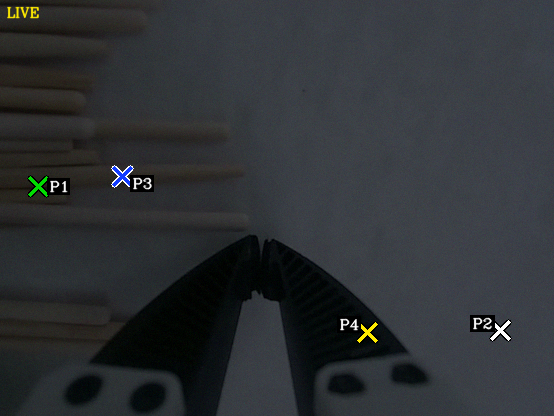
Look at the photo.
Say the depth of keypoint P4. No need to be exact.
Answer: 88 mm
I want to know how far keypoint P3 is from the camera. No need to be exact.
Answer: 118 mm
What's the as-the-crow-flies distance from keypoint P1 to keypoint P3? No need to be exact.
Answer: 23 mm
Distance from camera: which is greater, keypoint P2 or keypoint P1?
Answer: keypoint P2
